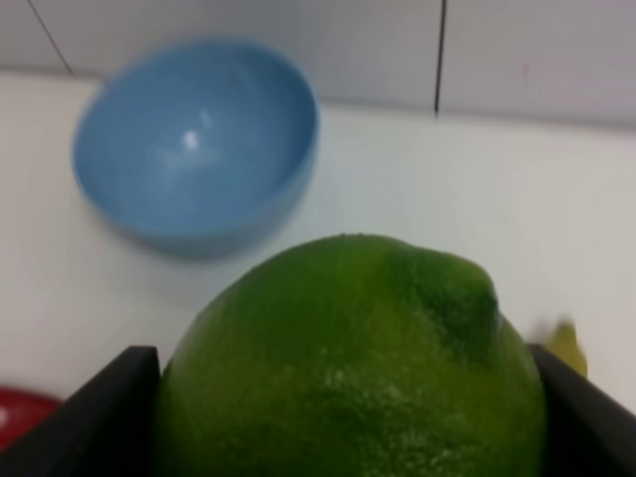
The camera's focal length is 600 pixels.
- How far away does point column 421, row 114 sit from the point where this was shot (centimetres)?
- Looks like 57.4 centimetres.
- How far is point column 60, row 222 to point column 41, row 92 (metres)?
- They're about 0.185 metres apart.
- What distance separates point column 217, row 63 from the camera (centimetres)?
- Close to 53.5 centimetres.
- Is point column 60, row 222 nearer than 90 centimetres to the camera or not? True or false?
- True.
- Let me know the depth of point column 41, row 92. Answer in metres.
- Roughly 0.656 metres from the viewpoint.
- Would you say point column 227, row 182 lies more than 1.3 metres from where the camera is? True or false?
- False.
